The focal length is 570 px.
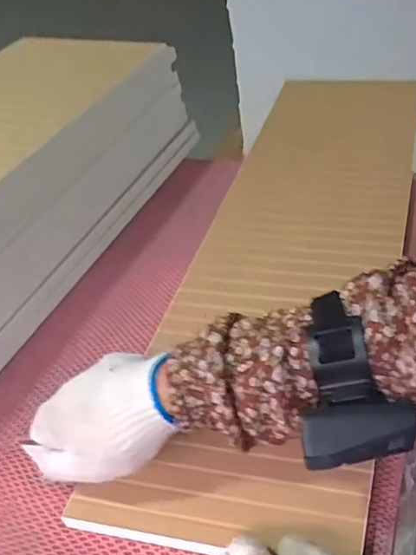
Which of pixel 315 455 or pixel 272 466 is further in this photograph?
pixel 272 466

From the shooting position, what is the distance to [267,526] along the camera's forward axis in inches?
15.03

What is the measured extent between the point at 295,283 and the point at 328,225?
0.096m

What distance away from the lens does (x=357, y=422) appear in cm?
31.9

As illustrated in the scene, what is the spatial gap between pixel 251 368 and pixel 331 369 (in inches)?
1.91

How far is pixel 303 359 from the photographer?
1.110 ft

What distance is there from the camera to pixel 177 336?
0.541 metres

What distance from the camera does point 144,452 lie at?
0.373 meters

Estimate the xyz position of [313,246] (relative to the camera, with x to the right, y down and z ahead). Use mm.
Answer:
(115, -31, 602)

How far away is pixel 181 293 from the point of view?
1.921ft

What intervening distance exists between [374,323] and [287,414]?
0.079 m

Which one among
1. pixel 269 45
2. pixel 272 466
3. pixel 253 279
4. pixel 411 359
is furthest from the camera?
pixel 269 45

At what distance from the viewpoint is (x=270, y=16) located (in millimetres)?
1465

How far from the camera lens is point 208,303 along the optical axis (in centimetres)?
56.9

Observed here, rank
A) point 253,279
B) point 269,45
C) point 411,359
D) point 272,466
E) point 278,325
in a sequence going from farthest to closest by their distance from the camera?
point 269,45 > point 253,279 > point 272,466 > point 278,325 > point 411,359

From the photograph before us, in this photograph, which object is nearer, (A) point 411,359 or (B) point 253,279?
(A) point 411,359

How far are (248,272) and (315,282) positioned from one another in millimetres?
72

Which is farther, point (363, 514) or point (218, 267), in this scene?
point (218, 267)

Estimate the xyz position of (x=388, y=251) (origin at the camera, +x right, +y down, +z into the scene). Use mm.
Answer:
(191, -26, 577)

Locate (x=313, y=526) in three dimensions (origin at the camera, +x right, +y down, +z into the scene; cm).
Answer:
(7.4, 17.4, 37.3)

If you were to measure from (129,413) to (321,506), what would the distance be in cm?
15.1

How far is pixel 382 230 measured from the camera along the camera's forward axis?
0.603 meters

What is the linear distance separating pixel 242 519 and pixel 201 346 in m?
0.136
